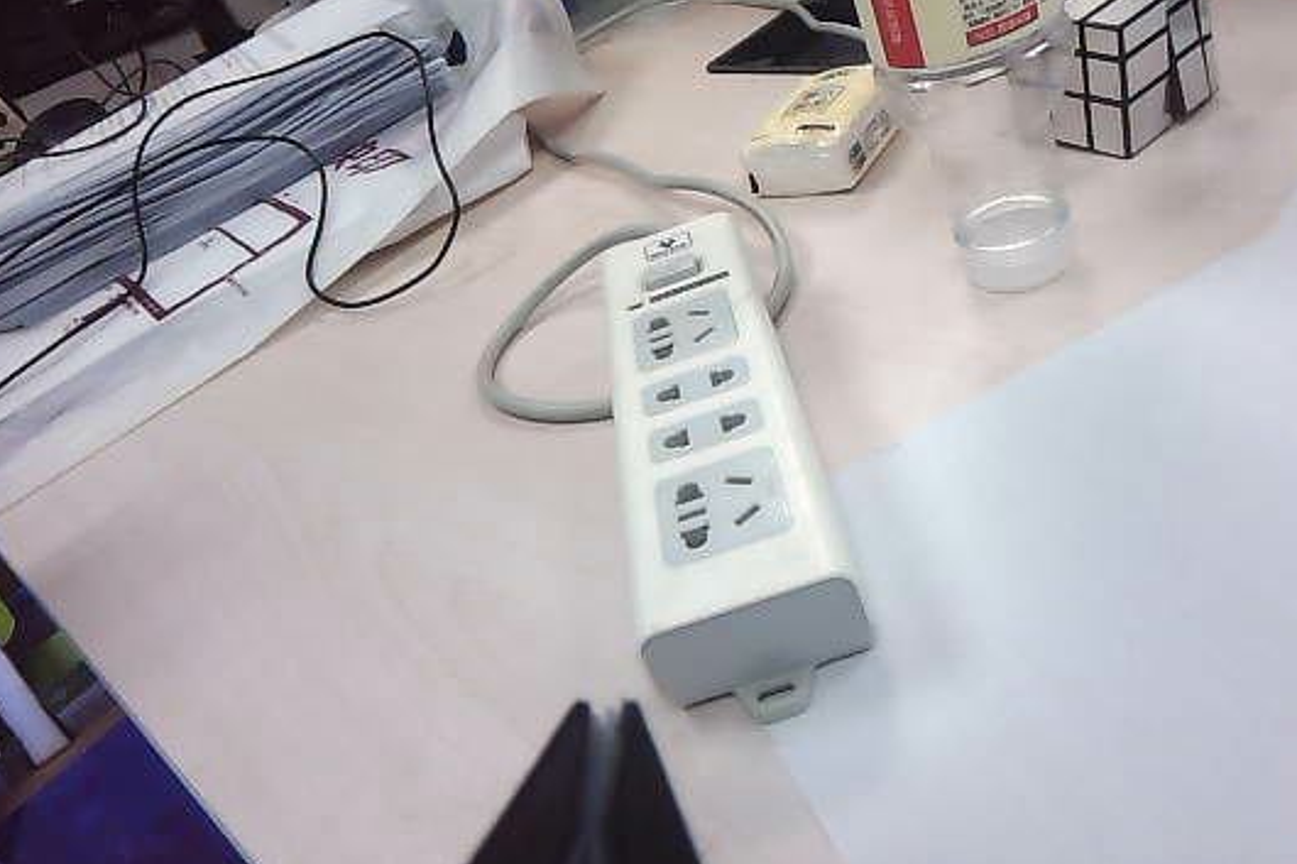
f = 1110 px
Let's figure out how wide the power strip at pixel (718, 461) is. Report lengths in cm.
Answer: 5.4 centimeters.
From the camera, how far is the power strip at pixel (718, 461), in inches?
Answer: 12.1 inches.
